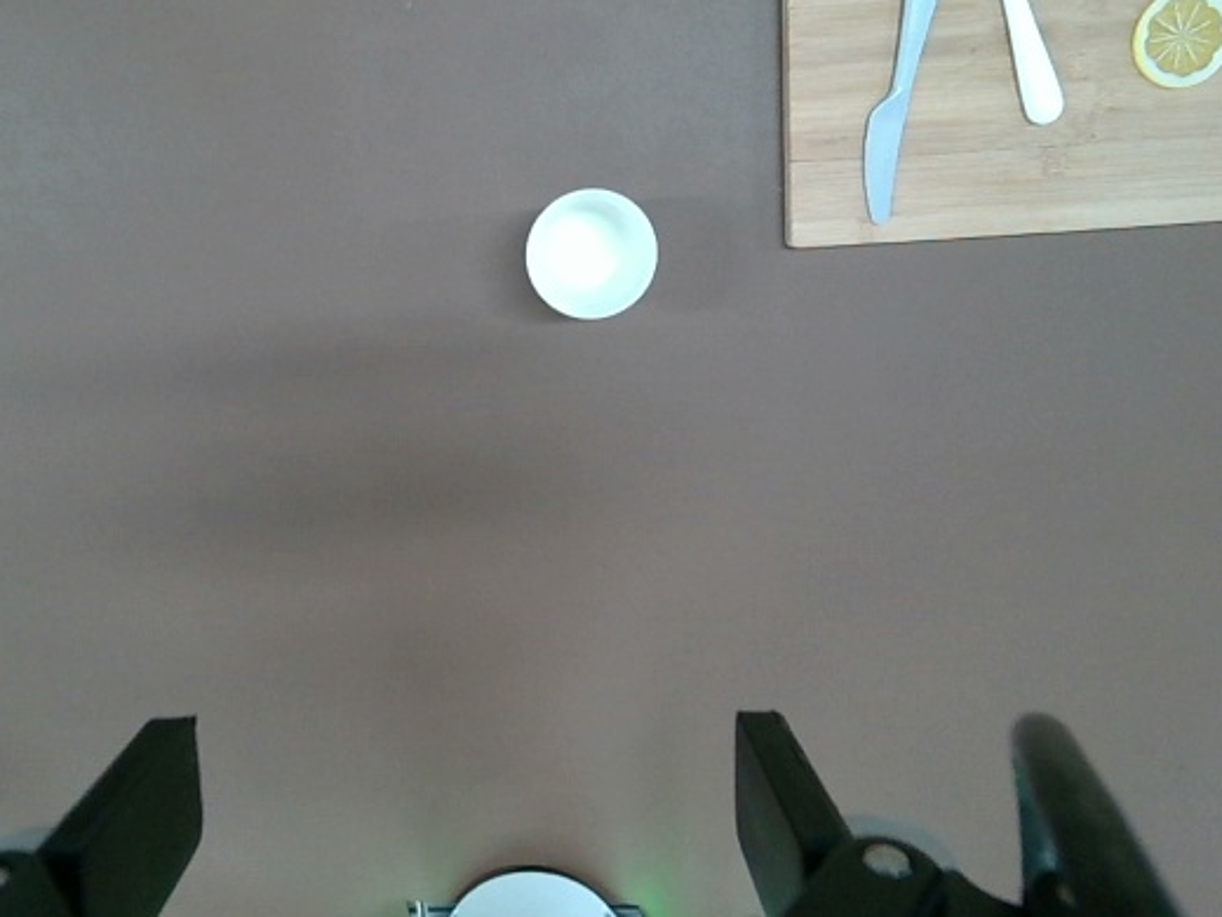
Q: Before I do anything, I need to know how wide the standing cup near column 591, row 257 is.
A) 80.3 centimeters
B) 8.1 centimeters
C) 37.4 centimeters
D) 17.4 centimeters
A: B) 8.1 centimeters
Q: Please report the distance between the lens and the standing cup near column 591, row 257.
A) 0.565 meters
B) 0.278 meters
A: A) 0.565 meters
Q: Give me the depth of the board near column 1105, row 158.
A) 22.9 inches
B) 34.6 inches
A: A) 22.9 inches
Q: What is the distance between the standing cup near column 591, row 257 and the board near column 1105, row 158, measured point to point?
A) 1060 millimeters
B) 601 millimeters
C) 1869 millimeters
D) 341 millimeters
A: D) 341 millimeters
